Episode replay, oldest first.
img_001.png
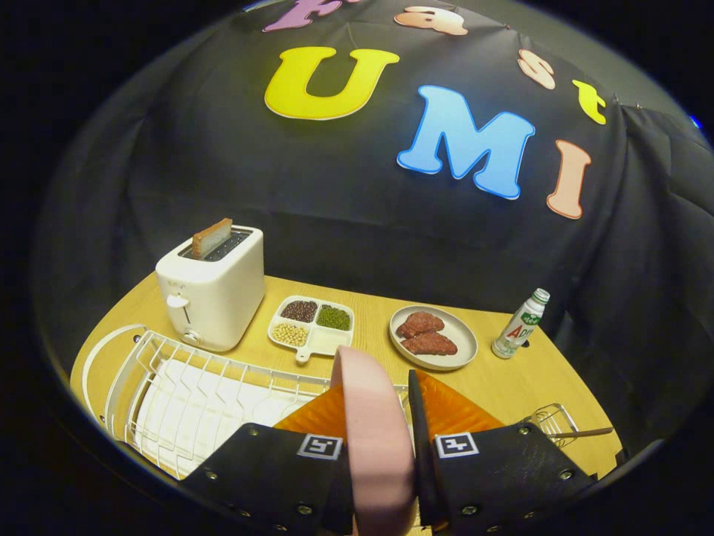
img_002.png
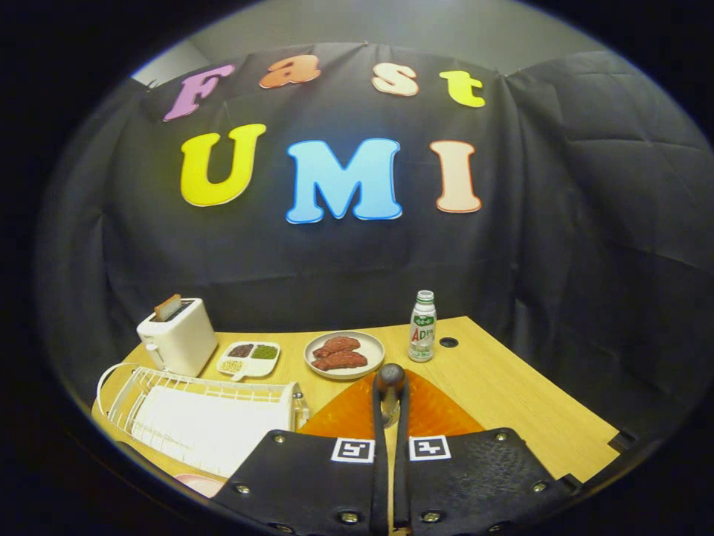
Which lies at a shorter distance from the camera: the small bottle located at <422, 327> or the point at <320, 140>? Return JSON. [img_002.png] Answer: {"answer": "small bottle located at <422, 327>"}
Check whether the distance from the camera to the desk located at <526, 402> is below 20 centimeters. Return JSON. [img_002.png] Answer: {"answer": false}
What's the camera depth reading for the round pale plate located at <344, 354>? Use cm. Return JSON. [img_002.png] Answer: {"answer_cm": 56.1}
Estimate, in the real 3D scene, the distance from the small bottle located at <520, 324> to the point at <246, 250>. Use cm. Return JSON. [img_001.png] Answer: {"answer_cm": 54.6}
